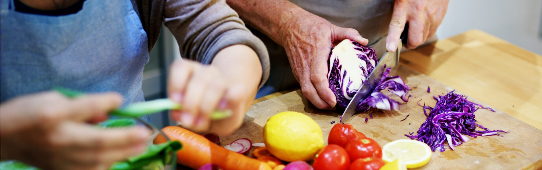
Q1. The kitchen knife @ column 375, row 73 further away than the lemon @ column 292, row 136?
(A) Yes (B) No
A1. (A)

Q2. The red tomato @ column 343, row 134 further away than the spot at pixel column 344, row 54?
(A) No (B) Yes
A2. (A)

Q3. The spot at pixel column 8, row 82 further away than the spot at pixel column 263, row 2?
(A) No (B) Yes
A3. (A)

Q4. The pile of purple cabbage @ column 450, row 122 further away than the spot at pixel column 470, row 66?
(A) Yes (B) No
A4. (B)

Q5. How far is the kitchen knife @ column 375, row 73 to the red tomato @ column 343, row 134?
(A) 0.194m (B) 0.345m (C) 0.616m (D) 0.108m
A5. (A)

